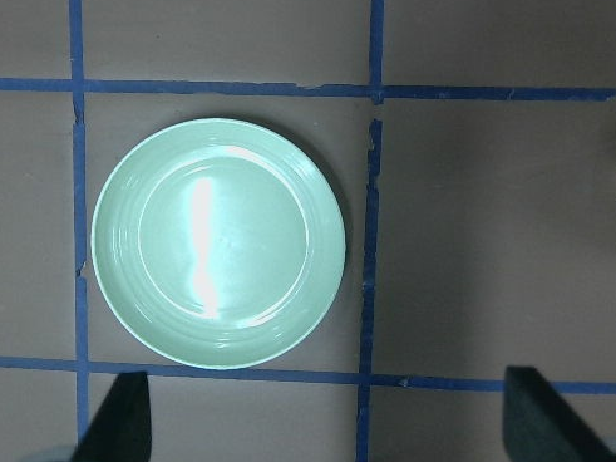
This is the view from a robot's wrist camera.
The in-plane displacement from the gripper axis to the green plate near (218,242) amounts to 0.060 metres to the left and 0.033 metres down.
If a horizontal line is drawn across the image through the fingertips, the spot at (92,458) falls below it.
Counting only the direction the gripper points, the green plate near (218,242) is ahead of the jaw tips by 0.316 metres.
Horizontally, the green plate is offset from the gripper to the left.
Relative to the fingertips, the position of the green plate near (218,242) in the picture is higher.
